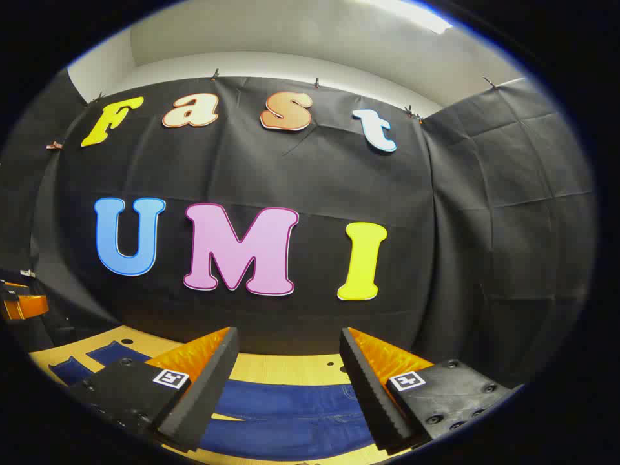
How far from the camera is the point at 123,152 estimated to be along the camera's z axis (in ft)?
1.605

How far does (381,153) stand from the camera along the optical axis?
0.804 meters

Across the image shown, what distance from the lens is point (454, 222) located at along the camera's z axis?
74.8 cm

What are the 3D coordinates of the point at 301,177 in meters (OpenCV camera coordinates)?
(-0.025, -0.219, 0.697)

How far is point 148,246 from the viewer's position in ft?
1.758

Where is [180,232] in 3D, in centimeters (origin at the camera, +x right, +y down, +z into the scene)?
(-42.0, -0.1, 57.9)

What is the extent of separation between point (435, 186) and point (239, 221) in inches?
34.77

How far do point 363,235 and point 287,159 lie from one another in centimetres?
40.6

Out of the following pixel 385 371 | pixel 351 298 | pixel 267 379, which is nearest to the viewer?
pixel 385 371

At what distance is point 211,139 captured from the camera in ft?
2.045

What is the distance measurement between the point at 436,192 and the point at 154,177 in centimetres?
117.6

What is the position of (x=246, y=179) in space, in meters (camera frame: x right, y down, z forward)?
(-0.209, -0.204, 0.647)

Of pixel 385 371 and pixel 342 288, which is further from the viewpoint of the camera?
pixel 342 288

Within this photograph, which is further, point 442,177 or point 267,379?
point 442,177

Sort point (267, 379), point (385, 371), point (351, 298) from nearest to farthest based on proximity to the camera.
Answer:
point (385, 371) < point (267, 379) < point (351, 298)

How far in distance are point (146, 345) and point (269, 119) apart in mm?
1179

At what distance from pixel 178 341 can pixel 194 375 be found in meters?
0.793

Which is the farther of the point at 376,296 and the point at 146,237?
the point at 376,296

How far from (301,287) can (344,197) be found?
38.6 centimetres

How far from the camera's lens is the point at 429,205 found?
2.728ft

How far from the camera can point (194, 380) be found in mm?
59

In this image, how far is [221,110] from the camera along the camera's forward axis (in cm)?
64.2

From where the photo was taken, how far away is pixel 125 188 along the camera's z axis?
1.655 ft
